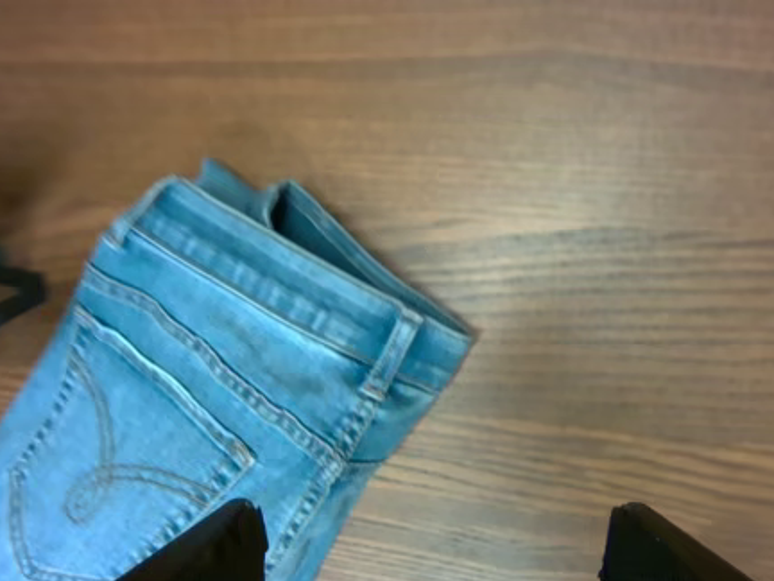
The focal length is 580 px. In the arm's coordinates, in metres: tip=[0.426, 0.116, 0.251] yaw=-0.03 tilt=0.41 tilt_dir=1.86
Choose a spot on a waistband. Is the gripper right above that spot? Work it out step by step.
Waistband: at (314, 278)
Where the gripper would land: (492, 360)
Error right in the image ≈ -0.102 m
Error up in the image ≈ 0.048 m
Image right, in the arm's axes = (cos(yaw), sin(yaw)) = (cos(-0.03), sin(-0.03)) = (1.000, -0.030)
Image up, in the arm's axes = (-sin(yaw), cos(yaw)) = (0.030, 1.000)
Move = error right × image right + error up × image up = -0.102 × (1.000, -0.030) + 0.048 × (0.030, 1.000) = (-0.101, 0.051) m
Goal = tip + move = (0.426, 0.116) + (-0.101, 0.051) = (0.325, 0.167) m
Distance to move = √((-0.101)² + 0.051²) = 0.113 m
Lined up (within 0.02 m)? 0.113 ≥ 0.02, so no
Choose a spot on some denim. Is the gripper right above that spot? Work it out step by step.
Denim: at (249, 361)
Where the gripper would land: (492, 360)
Error right in the image ≈ -0.145 m
Error up in the image ≈ -0.002 m
Image right, in the arm's axes = (cos(yaw), sin(yaw)) = (cos(-0.03), sin(-0.03)) = (1.000, -0.030)
Image up, in the arm's axes = (-sin(yaw), cos(yaw)) = (0.030, 1.000)
Move = error right × image right + error up × image up = -0.145 × (1.000, -0.030) + (-0.002) × (0.030, 1.000) = (-0.145, 0.002) m
Goal = tip + move = (0.426, 0.116) + (-0.145, 0.002) = (0.281, 0.118) m
Distance to move = √((-0.145)² + 0.002²) = 0.145 m
Lined up (within 0.02 m)? 0.145 ≥ 0.02, so no
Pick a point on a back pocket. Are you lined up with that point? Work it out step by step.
Back pocket: at (129, 459)
Where the gripper would land: (492, 360)
Error right in the image ≈ -0.231 m
Error up in the image ≈ -0.069 m
Image right, in the arm's axes = (cos(yaw), sin(yaw)) = (cos(-0.03), sin(-0.03)) = (1.000, -0.030)
Image up, in the arm's axes = (-sin(yaw), cos(yaw)) = (0.030, 1.000)
Move = error right × image right + error up × image up = -0.231 × (1.000, -0.030) + (-0.069) × (0.030, 1.000) = (-0.233, -0.062) m
Goal = tip + move = (0.426, 0.116) + (-0.233, -0.062) = (0.193, 0.054) m
Distance to move = √((-0.233)² + (-0.062)²) = 0.241 m
Lined up (within 0.02 m)? 0.241 ≥ 0.02, so no
